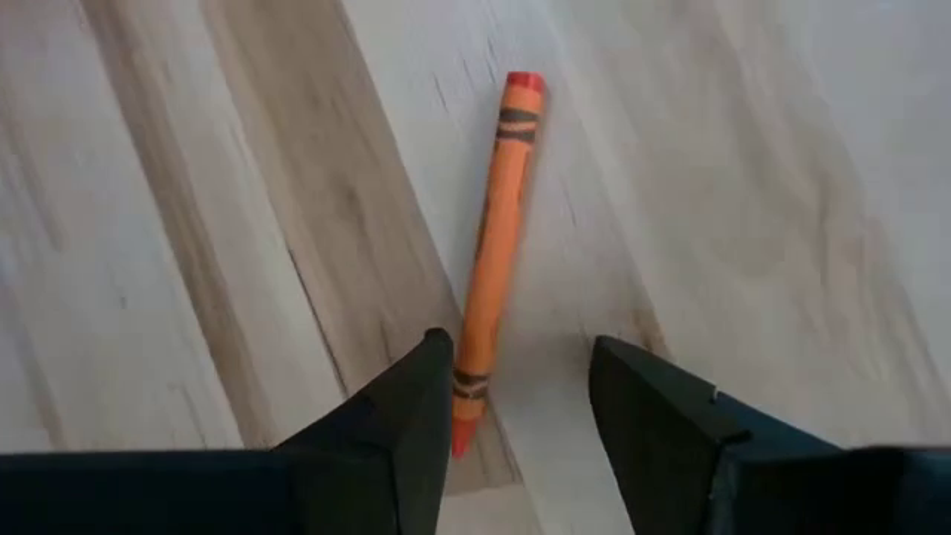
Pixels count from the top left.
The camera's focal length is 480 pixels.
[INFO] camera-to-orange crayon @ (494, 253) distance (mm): 107
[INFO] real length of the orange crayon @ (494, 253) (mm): 92
